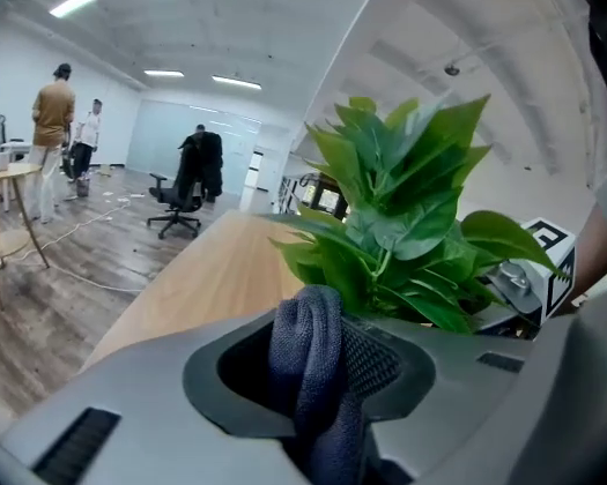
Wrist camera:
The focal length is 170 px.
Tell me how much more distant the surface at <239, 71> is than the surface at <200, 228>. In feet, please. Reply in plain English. Close to 3.1 ft.
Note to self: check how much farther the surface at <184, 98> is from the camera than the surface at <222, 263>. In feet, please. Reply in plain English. It's 9.7 ft deeper.
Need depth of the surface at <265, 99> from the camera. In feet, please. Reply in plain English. 12.5 ft from the camera.
